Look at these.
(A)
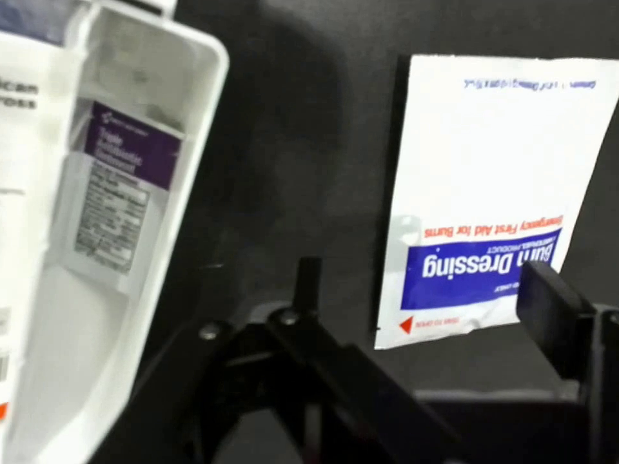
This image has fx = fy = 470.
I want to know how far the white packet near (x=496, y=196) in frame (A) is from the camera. Around 22 cm.
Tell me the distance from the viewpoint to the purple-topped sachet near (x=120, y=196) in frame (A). Around 16 cm.
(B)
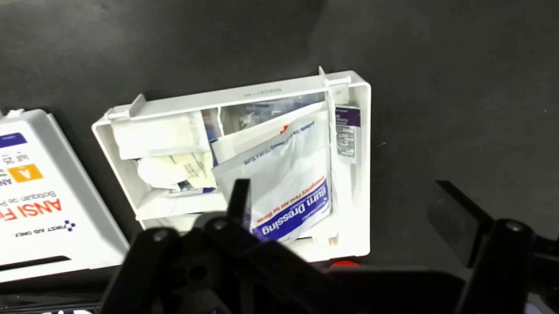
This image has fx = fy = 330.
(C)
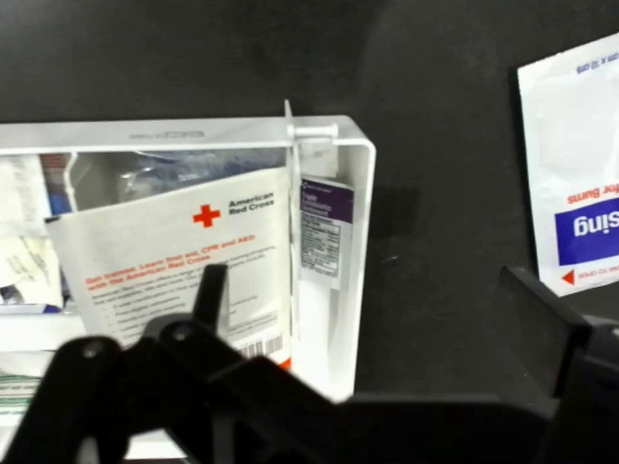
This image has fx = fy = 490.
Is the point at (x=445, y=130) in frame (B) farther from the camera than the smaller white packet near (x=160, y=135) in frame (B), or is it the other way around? The point at (x=445, y=130) in frame (B).
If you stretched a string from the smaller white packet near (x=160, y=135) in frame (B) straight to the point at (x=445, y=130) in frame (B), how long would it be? Around 27 cm.
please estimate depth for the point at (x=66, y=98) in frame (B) Around 29 cm.
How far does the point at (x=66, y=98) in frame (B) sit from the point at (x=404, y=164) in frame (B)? Around 33 cm.
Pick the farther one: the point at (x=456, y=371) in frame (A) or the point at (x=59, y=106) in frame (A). The point at (x=456, y=371) in frame (A).
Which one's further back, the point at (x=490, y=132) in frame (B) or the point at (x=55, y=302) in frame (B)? The point at (x=55, y=302) in frame (B).
